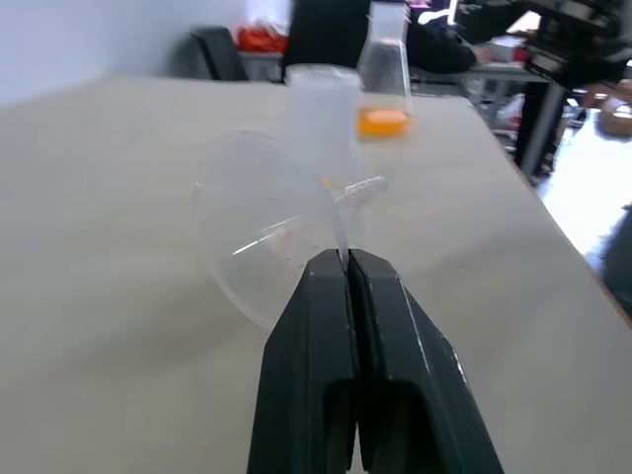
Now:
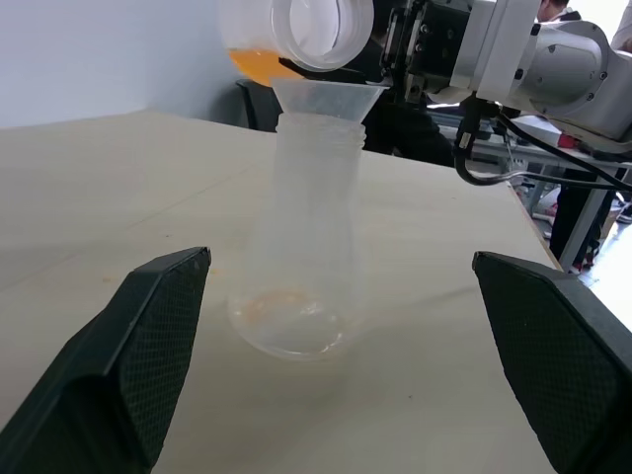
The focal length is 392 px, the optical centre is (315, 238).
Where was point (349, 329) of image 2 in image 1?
hidden
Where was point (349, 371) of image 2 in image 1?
hidden
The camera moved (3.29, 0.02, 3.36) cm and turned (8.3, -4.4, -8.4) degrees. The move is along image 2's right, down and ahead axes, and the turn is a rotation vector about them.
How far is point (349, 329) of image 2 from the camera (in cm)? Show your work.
Same point in image 1: hidden, so can't triangulate
Estimated depth ≈ 25.8 cm
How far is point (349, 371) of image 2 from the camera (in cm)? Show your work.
Same point in image 1: hidden, so can't triangulate
Estimated depth ≈ 22.8 cm
